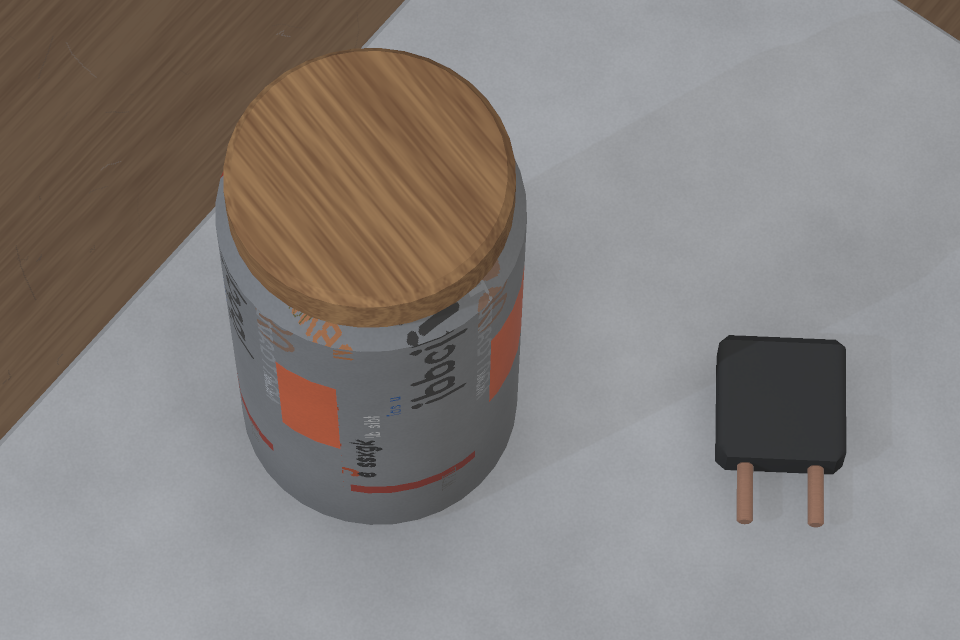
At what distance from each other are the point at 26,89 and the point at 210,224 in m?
0.831

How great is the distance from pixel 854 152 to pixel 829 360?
0.074m

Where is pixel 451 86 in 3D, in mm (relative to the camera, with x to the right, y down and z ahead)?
(-7, -55, 747)

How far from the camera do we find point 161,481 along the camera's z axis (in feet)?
2.794

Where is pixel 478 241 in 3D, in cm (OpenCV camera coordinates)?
(0.0, -1.8, 72.9)

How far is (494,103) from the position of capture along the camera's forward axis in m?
0.902

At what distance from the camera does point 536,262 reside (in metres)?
0.881

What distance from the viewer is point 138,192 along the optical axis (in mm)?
1667

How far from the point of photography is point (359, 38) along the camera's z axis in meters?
1.708

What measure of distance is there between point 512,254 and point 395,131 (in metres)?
0.041

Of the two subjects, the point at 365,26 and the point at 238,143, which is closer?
the point at 238,143

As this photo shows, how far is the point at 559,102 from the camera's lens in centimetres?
90.2

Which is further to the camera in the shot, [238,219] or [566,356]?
[566,356]

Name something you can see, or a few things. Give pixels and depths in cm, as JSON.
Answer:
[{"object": "jar", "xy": [374, 283], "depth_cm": 72.4}]

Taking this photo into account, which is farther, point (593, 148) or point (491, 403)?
point (593, 148)

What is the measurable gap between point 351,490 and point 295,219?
0.112 metres

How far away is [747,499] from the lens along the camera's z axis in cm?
84.1

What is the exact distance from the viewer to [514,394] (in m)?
0.831
